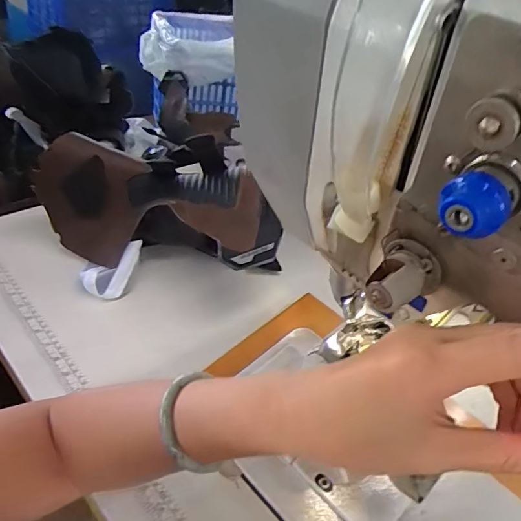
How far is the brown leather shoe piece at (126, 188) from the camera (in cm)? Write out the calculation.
Endpoints: (39, 201), (272, 209)
True size ≈ 31.3 cm
Apparent size = √((272 - 39)² + (209 - 201)²) = 233 px
Focal length ≈ 450 px
Depth = focal length · true size / apparent size = 450 · 31.3 / 233 = 60.5 cm
